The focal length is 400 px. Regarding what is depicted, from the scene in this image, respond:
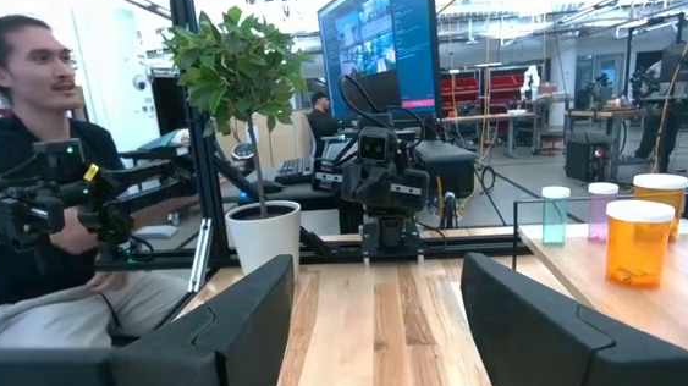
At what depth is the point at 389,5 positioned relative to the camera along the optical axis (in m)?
1.11

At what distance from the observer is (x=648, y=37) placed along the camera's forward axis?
14.636ft

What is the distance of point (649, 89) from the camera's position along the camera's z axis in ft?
13.03

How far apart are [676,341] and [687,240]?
223 mm

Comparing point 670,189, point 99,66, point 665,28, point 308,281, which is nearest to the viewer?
point 670,189

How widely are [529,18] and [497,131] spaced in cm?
131.9

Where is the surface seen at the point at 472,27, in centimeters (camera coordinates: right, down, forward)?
(148.9, -192.1, 465.3)

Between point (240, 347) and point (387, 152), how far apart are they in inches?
22.67

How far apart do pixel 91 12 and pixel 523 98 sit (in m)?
4.65

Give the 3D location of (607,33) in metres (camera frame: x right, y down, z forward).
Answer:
(3.056, -1.846, 4.625)

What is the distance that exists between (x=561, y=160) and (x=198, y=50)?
5.49m

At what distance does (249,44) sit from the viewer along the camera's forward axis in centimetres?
58.2

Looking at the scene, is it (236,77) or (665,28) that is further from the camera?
(665,28)

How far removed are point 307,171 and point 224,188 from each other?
0.56 metres

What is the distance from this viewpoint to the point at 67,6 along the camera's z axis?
3.47 metres

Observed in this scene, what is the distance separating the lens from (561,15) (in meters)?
4.63

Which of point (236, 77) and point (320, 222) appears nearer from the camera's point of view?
point (236, 77)

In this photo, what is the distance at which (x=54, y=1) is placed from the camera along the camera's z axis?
11.415 feet

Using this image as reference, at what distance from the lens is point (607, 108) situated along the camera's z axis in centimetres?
443.1

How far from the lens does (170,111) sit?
414.7 centimetres

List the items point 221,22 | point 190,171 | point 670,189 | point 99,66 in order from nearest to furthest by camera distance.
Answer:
1. point 670,189
2. point 221,22
3. point 190,171
4. point 99,66

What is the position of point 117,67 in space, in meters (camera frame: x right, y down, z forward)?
(-2.128, -1.175, 3.724)

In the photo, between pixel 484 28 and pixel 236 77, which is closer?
pixel 236 77
